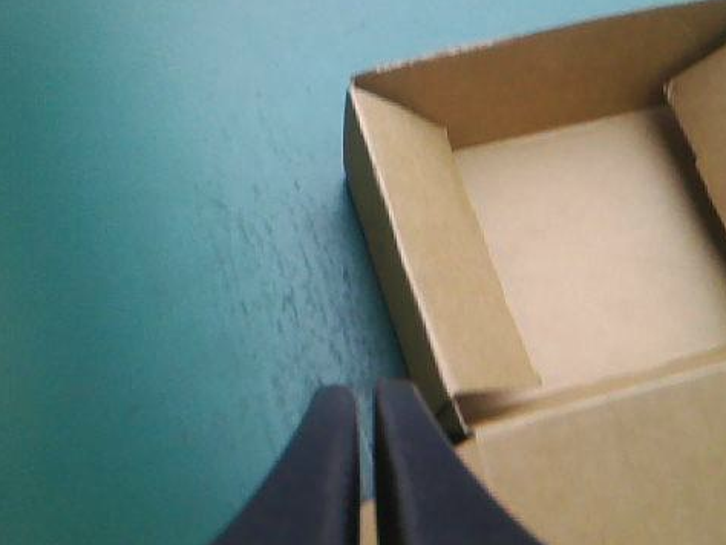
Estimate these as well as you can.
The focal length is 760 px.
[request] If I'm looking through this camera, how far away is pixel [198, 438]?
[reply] ~44.1cm
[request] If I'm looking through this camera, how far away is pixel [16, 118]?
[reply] ~51.5cm
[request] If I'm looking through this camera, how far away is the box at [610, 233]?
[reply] ~50.2cm
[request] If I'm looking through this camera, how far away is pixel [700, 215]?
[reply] ~50.9cm
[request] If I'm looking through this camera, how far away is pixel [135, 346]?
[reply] ~46.0cm
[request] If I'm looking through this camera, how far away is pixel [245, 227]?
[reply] ~49.2cm
